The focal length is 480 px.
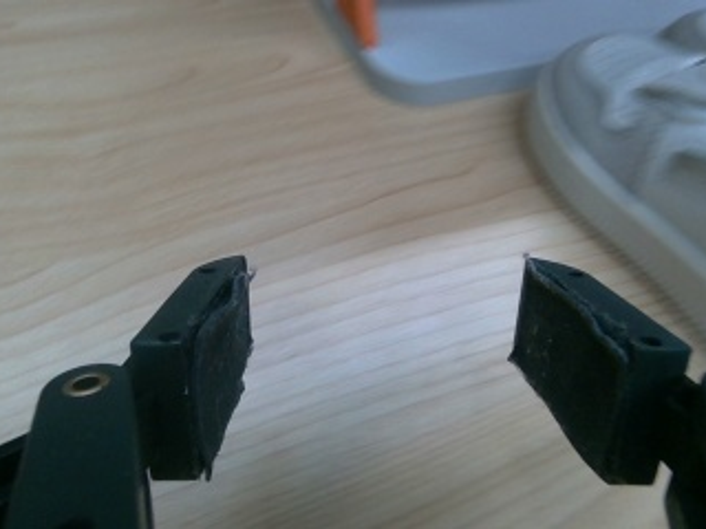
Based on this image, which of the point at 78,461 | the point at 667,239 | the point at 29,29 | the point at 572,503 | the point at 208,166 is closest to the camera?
the point at 78,461

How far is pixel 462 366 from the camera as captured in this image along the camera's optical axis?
0.472ft

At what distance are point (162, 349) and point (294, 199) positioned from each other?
0.377 feet

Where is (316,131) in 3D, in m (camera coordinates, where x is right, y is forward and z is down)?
(-0.015, 0.199, -0.055)

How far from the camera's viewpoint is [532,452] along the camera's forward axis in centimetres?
13.1

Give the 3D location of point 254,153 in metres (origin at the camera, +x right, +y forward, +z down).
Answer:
(-0.039, 0.188, -0.044)

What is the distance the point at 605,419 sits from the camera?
2.90 inches

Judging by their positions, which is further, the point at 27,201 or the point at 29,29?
the point at 29,29

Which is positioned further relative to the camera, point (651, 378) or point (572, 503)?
point (572, 503)

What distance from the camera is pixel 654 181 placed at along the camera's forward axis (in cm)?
15.3

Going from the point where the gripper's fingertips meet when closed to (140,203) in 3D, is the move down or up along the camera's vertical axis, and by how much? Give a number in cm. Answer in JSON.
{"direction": "up", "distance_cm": 2.9}

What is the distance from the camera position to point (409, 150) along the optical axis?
19.7cm

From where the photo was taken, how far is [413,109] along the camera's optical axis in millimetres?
214

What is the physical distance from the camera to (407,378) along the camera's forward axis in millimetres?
140

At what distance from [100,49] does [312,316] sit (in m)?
0.172

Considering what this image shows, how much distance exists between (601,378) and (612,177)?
0.369 ft

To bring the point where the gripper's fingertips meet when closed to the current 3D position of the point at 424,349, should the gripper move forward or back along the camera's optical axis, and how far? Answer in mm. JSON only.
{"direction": "forward", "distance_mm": 32}

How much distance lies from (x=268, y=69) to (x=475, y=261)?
132mm

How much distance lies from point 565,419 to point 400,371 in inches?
2.40

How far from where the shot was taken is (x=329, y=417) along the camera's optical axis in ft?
0.430

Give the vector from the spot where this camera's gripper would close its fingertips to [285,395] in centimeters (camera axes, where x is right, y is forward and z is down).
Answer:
(-2.5, 2.0, 2.9)

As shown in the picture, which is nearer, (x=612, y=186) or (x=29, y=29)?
(x=612, y=186)

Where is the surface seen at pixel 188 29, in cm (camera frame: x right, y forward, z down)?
(-8.2, 23.5, -11.7)

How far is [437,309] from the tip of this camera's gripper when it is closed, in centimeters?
4.6

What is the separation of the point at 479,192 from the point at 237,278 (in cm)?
12.3

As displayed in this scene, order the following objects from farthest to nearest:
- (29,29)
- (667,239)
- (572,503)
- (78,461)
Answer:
(29,29), (667,239), (572,503), (78,461)

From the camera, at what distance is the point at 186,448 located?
71 millimetres
